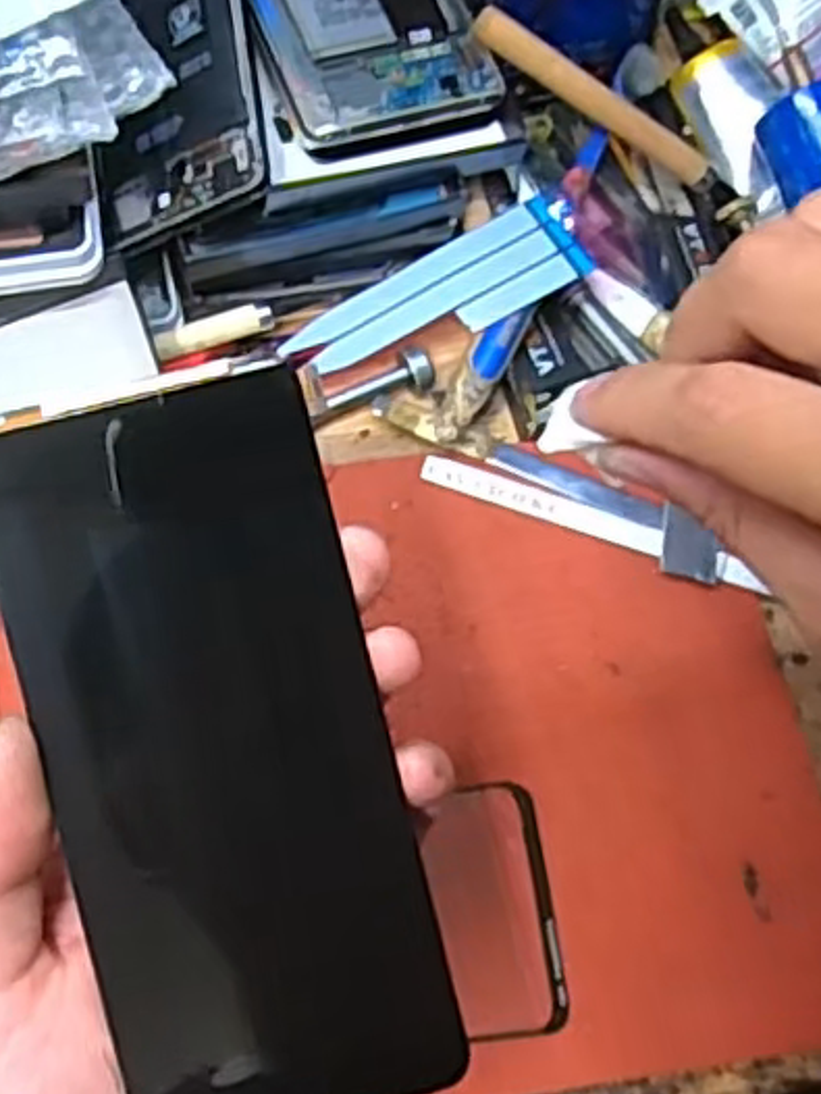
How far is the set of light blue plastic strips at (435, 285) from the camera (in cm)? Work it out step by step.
Edge pixels: (282, 359), (565, 214)
Actual span ≈ 11.5 cm
Span in the image = sqrt((565 - 282)^2 + (359 - 214)^2) = 318 px
Focal length ≈ 1180 px
Depth = focal length * actual span / span in the image = 1180 * 11.5 / 318 = 42.7 cm
